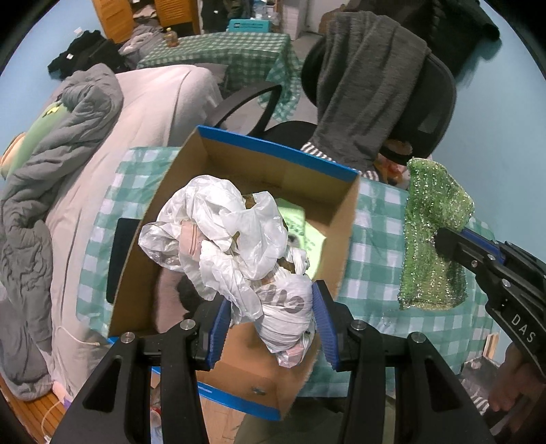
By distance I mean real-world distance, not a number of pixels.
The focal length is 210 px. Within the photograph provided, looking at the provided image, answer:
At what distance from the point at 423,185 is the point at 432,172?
1.2 cm

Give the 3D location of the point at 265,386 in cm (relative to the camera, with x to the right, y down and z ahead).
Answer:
(-0.9, 21.8, 23.5)

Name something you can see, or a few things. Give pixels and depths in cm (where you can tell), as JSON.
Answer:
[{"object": "desk", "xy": [382, 239], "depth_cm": 32.9}, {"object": "rumpled grey blanket", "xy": [41, 191]}, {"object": "bed", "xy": [143, 113], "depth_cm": 70.1}, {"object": "open cardboard box", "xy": [166, 177], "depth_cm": 23.0}]

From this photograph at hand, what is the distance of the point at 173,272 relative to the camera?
25.5cm

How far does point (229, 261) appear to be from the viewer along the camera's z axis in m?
0.10

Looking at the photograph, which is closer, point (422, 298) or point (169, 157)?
point (422, 298)

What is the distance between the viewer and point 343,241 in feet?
0.73

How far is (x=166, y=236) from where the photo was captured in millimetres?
108

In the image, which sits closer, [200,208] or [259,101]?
[200,208]

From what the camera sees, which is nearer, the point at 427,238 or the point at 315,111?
the point at 427,238

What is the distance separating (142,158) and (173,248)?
36.4 centimetres

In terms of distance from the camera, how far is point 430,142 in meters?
0.40

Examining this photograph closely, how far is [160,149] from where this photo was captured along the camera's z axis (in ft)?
1.19

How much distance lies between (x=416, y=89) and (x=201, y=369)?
65.5 cm

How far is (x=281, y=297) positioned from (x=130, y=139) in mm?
909

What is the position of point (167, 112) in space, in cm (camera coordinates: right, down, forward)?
(-45.1, -50.9, 72.0)

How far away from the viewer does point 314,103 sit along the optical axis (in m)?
0.59

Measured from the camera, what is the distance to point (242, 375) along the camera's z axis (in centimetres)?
24.5
